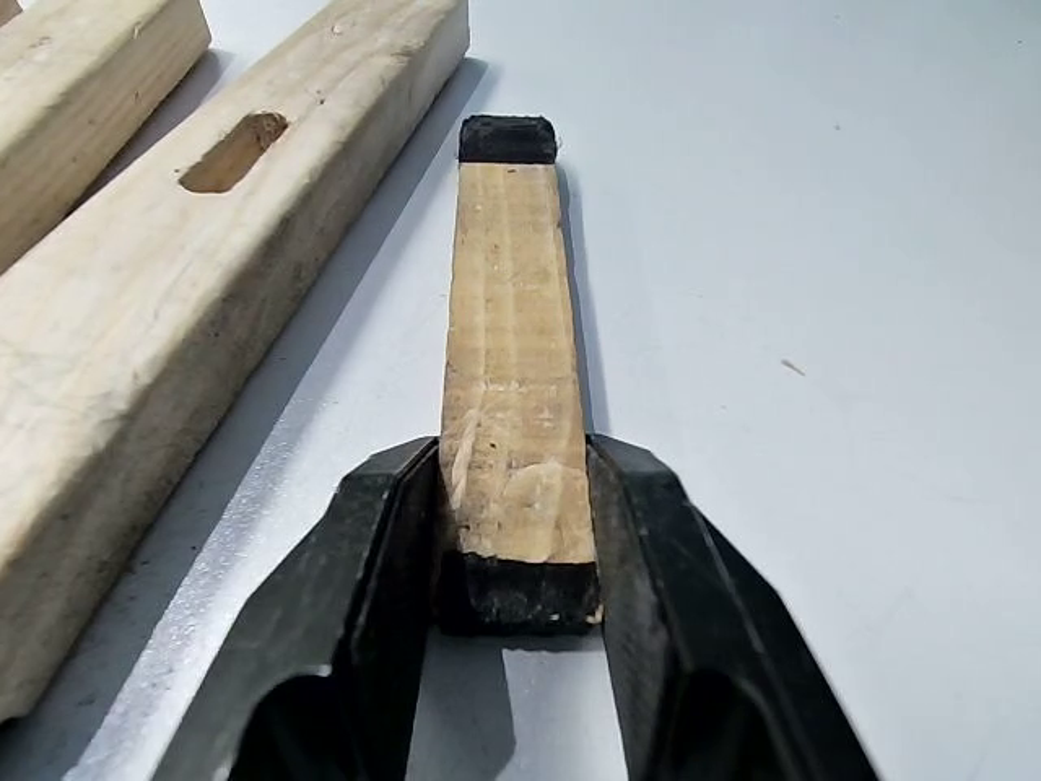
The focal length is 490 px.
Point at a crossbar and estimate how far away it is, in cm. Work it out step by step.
Position in the image: (503, 292)
Opposite edges: (445, 375), (578, 373)
Span in pixels = √((578 - 445)² + (375 - 373)²) = 133 px
Physical span ≈ 2.9 cm
Depth = focal length × physical span / span in pixels = 490 × 2.9 / 133 = 10.7 cm
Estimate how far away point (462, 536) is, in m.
0.087
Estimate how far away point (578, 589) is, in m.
0.084
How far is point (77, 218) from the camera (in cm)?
10.4
